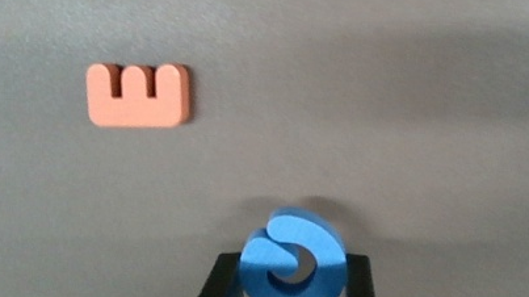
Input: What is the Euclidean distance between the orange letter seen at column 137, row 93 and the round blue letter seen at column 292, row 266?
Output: Around 7 cm.
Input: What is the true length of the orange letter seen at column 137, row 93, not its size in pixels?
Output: Around 3 cm.
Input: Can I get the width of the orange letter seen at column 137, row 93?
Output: Around 2 cm.
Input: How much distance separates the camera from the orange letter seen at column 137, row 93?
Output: Around 16 cm.
